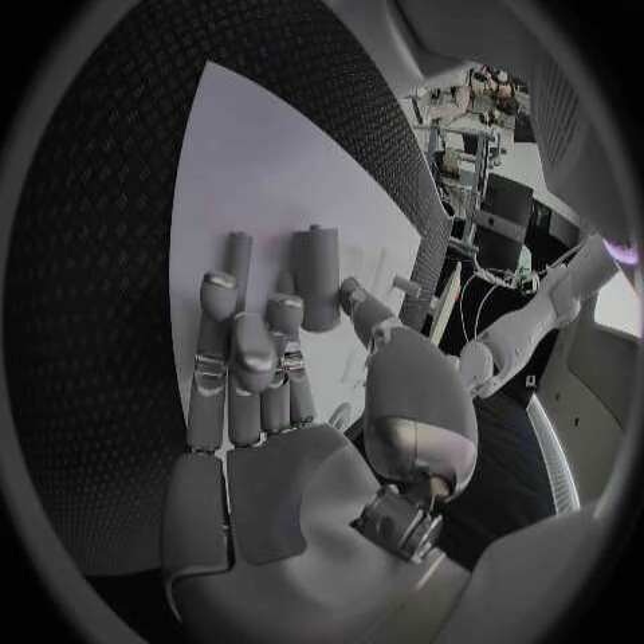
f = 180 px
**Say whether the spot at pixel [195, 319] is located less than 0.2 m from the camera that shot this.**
Yes.

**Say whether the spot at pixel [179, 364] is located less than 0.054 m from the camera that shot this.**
No.

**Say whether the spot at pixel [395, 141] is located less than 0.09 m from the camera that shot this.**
No.

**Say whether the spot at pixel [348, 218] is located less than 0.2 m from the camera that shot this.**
Yes.

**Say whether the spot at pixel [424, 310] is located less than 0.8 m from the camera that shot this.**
Yes.

